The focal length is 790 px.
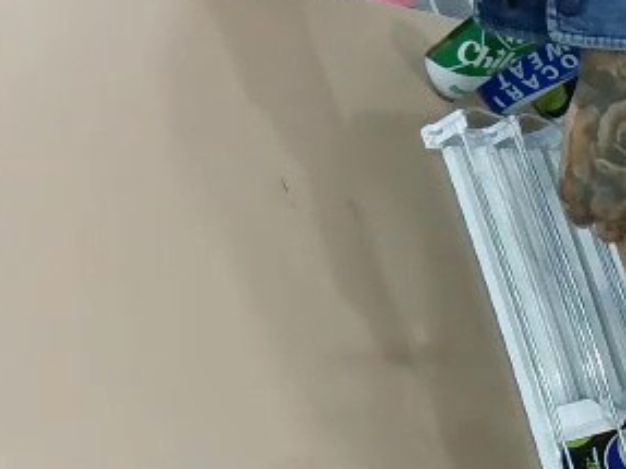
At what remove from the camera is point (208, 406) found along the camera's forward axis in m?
0.423

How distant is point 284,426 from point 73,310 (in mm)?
140

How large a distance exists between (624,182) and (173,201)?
0.254 m

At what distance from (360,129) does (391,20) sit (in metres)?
0.134

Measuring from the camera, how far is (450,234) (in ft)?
1.969

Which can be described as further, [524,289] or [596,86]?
[524,289]

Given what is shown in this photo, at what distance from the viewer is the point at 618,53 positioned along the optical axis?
0.400 meters

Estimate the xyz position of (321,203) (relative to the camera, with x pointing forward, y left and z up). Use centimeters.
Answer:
(52.8, -0.6, 2.1)

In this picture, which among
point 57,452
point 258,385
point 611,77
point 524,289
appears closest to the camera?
point 57,452

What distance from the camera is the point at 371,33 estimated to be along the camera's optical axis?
632 millimetres

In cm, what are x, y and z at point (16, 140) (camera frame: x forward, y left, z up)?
(40.8, 16.1, 5.3)

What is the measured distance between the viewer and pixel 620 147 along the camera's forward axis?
0.401m

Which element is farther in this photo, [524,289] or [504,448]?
[524,289]

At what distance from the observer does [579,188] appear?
424 mm

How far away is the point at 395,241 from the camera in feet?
1.833

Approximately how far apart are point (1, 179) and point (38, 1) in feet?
0.408

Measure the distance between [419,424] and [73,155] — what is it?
0.281 meters

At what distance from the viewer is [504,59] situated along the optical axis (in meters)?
0.617

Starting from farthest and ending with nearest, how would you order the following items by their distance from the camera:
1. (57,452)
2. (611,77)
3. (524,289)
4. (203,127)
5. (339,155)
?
1. (524,289)
2. (339,155)
3. (203,127)
4. (611,77)
5. (57,452)

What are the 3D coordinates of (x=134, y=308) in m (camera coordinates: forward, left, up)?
(0.417, 0.096, -0.039)

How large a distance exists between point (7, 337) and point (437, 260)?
0.325 m

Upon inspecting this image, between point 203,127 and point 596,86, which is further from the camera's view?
point 203,127

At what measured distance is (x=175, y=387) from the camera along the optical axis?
1.361 ft
